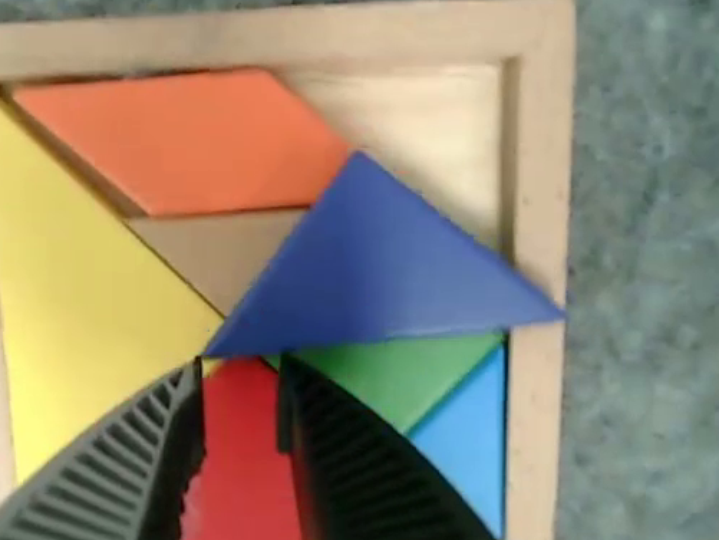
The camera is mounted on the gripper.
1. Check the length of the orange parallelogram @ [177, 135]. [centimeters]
5.0 centimeters
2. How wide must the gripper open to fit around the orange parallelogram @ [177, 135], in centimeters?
2.6 centimeters
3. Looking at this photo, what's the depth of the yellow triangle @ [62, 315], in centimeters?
12.8 centimeters
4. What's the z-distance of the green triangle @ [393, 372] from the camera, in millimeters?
126 millimeters
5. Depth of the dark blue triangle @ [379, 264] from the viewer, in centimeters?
12.0 centimeters
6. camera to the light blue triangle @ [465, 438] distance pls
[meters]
0.128 meters
